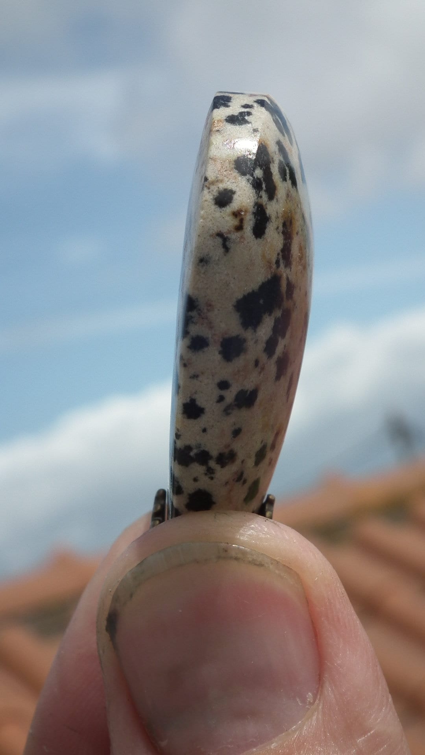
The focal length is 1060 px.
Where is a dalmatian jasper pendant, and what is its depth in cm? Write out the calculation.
Position in the image: (240, 310)
Opposite edges: (218, 509), (261, 95)
Span in the image = √((261 − 218)² + (509 − 95)²) = 416 px
Real span ≈ 3.2 cm
Distance = focal length × real span / span in the image = 1060 × 3.2 / 416 = 8.2 cm
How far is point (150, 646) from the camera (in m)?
0.084
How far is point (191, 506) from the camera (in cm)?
8.8
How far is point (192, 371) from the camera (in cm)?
8.1
